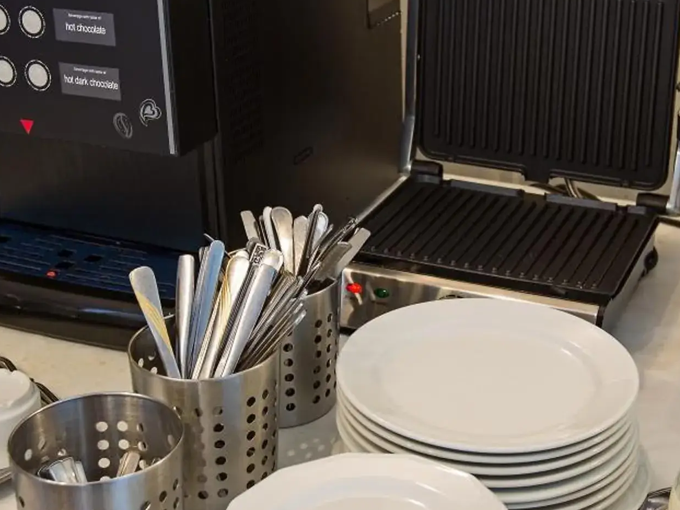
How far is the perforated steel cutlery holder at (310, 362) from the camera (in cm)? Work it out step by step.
Edge pixels: (314, 289), (303, 425)
True size across the view ~ 10.5 cm
Size in pixels = sqrt((314 - 303)**2 + (425 - 289)**2) = 136 px
Focal length ~ 1260 px
Depth = focal length * true size / size in pixels = 1260 * 10.5 / 136 = 97.3 cm
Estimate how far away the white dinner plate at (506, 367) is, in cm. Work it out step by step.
Edge pixels: (337, 374), (639, 374)
True size across the view ~ 21.9 cm
Size in pixels = 639 - 337 = 302 px
Depth = focal length * true size / size in pixels = 1260 * 21.9 / 302 = 91.4 cm
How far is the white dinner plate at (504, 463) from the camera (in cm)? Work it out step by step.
Edge pixels: (339, 437), (634, 448)
True size across the view ~ 19.2 cm
Size in pixels = sqrt((634 - 339)**2 + (448 - 437)**2) = 295 px
Depth = focal length * true size / size in pixels = 1260 * 19.2 / 295 = 82.0 cm
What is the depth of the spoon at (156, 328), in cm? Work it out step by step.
Edge pixels: (140, 266), (171, 378)
True size across the view ~ 7.9 cm
Size in pixels = sqrt((171 - 140)**2 + (378 - 266)**2) = 116 px
Depth = focal length * true size / size in pixels = 1260 * 7.9 / 116 = 85.8 cm
